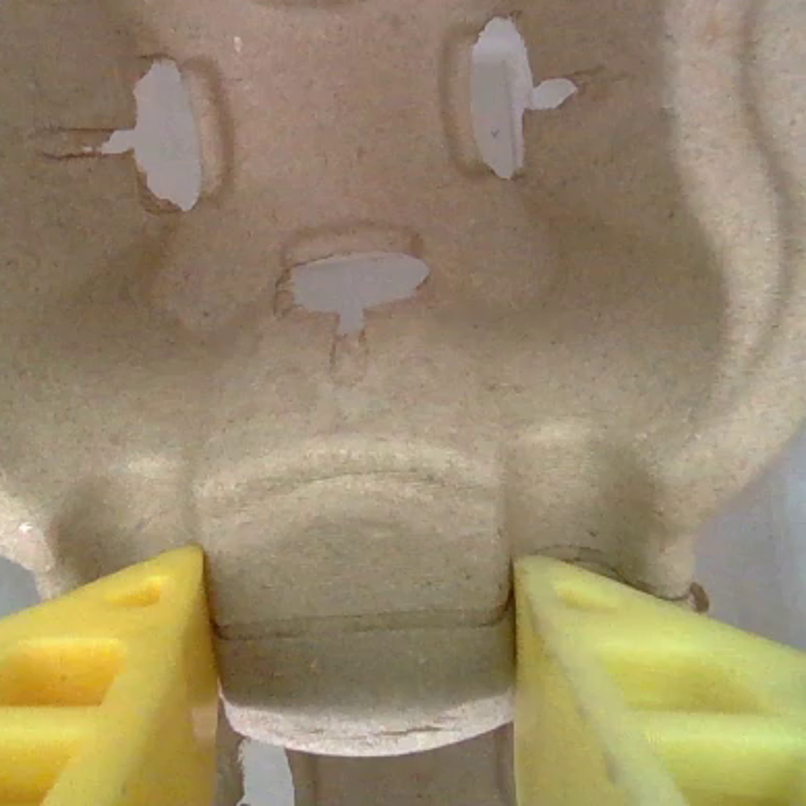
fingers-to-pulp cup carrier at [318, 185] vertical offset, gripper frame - up: 0.034 metres
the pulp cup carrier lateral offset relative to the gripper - left: 0.007 metres
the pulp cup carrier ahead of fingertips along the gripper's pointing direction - 0.047 metres
